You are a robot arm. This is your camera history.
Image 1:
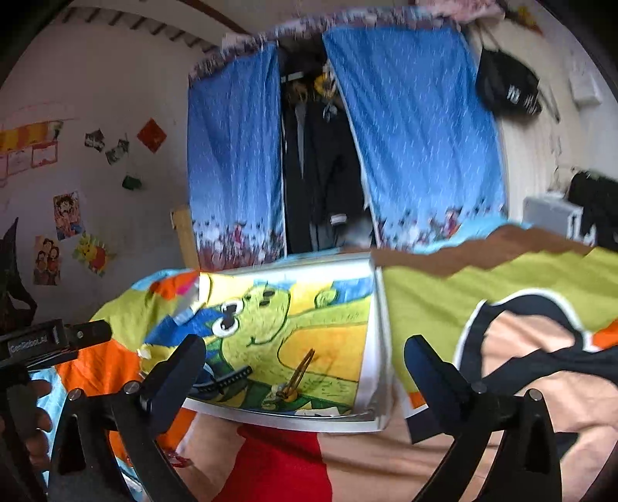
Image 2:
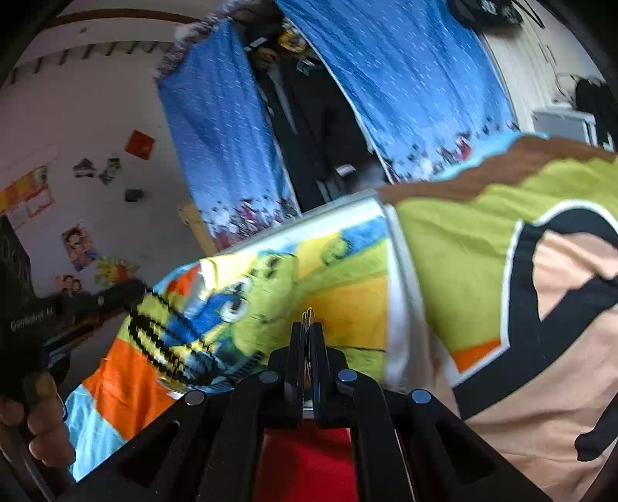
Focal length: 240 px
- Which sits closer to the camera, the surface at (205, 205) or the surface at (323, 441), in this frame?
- The surface at (323, 441)
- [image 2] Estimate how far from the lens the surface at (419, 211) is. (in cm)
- 27.5 cm
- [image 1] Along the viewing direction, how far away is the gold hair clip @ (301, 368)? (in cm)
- 27.1 cm
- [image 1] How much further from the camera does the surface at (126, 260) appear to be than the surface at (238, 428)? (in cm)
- 148.1 cm
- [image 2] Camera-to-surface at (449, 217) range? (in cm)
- 24.3 cm
